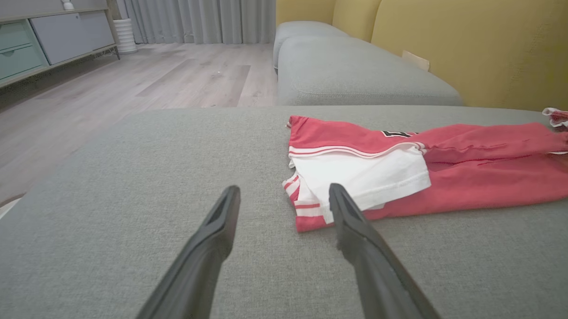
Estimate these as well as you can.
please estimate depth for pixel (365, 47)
Roughly 118.0 centimeters

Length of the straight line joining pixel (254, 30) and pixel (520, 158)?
Roughly 381.4 centimeters

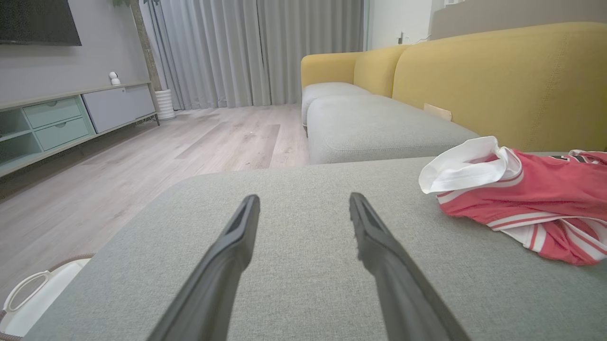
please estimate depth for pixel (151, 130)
Roughly 256.2 centimeters

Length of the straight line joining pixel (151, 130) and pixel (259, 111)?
Roughly 137.3 centimeters

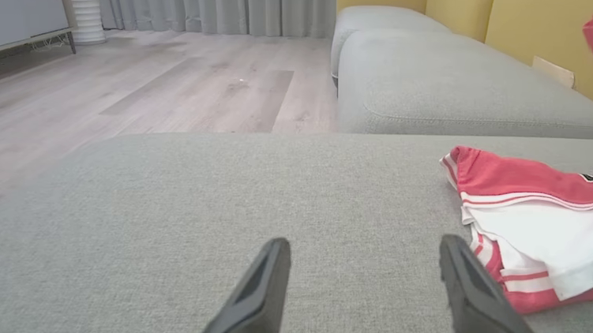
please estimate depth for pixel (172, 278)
Roughly 26.7 centimeters

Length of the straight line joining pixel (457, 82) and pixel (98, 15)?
Roughly 317.3 centimeters

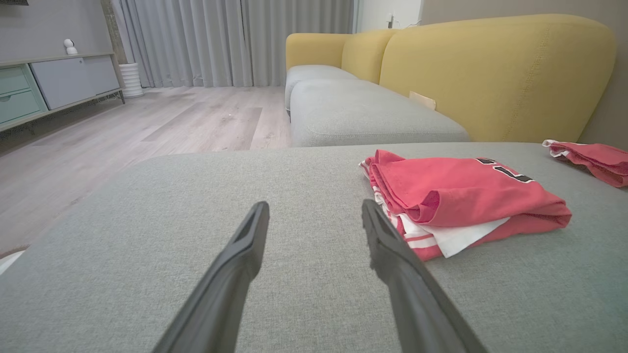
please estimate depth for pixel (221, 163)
Roughly 42.7 centimeters

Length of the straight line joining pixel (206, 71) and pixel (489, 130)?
Roughly 372.9 centimeters

